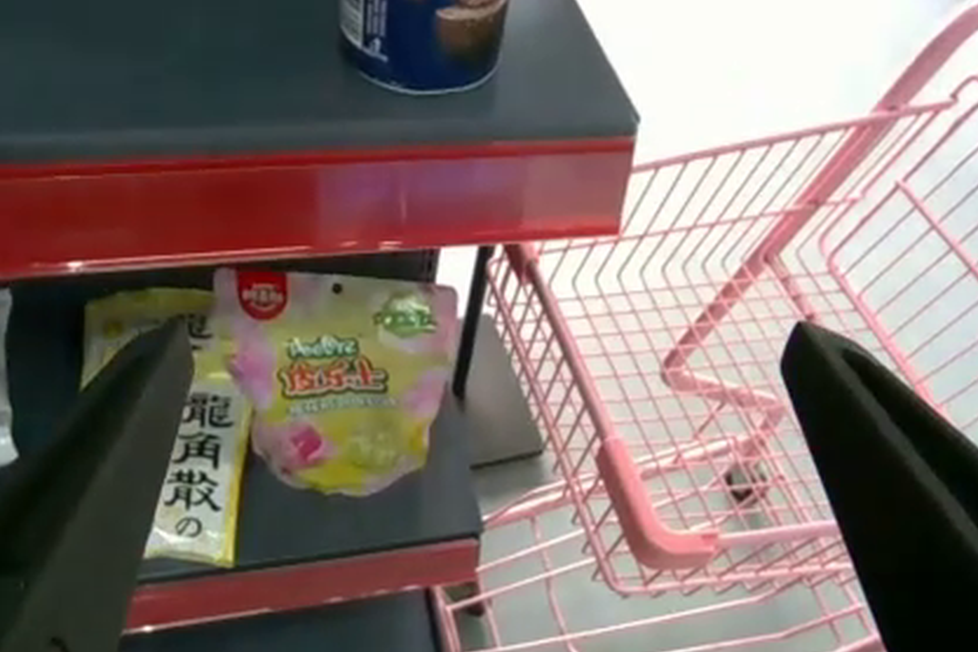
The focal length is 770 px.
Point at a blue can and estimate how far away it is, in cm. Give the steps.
Location: (423, 1)
Edge pixels: (341, 23), (503, 23)
Size in pixels = 503 − 341 = 162 px
True size ≈ 5.9 cm
Depth = focal length × true size / size in pixels = 770 × 5.9 / 162 = 28.0 cm
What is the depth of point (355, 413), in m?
0.582
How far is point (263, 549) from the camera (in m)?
0.618
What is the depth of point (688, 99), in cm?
200.9
